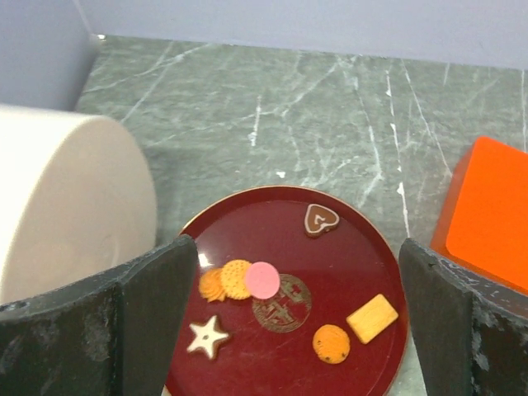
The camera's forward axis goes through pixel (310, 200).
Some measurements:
Operator: With axes x right, y down, z forward, give the vector in mm that goes from the camera to the heart.
Robot: 16, 25, 479
